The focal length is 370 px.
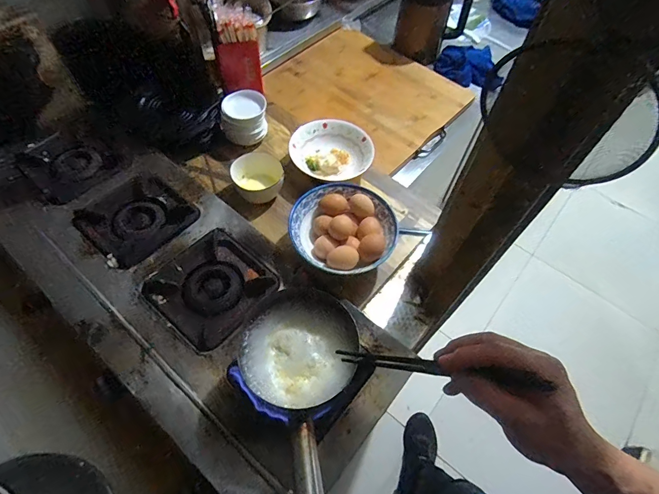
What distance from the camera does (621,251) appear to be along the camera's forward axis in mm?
1928

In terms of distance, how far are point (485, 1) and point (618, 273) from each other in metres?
1.540

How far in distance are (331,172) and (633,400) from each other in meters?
1.773

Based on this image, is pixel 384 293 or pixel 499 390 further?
pixel 384 293

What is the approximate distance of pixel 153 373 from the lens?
551mm

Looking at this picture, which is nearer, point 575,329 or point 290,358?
point 290,358

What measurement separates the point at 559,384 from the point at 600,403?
6.113ft

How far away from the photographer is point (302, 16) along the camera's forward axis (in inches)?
46.64

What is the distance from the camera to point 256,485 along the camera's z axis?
0.482m

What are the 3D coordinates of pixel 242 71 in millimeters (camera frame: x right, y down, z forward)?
(-197, -399, 857)

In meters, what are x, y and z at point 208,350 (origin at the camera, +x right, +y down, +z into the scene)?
(-0.188, 0.161, 0.583)

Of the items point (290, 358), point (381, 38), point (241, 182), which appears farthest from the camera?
point (381, 38)

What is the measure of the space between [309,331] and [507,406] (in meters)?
0.295

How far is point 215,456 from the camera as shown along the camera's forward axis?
0.493 metres

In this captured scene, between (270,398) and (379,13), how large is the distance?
125.7cm

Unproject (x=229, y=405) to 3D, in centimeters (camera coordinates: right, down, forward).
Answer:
(-14.4, 22.8, 53.8)

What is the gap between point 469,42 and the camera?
1270mm

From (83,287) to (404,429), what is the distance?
44.86 inches

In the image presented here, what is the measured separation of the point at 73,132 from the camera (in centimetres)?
81.1

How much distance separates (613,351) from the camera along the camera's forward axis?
169.1 cm

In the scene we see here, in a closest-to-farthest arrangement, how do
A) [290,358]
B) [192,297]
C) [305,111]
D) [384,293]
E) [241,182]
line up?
1. [290,358]
2. [192,297]
3. [384,293]
4. [241,182]
5. [305,111]

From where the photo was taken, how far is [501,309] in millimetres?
1960

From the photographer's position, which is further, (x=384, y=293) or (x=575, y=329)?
(x=575, y=329)
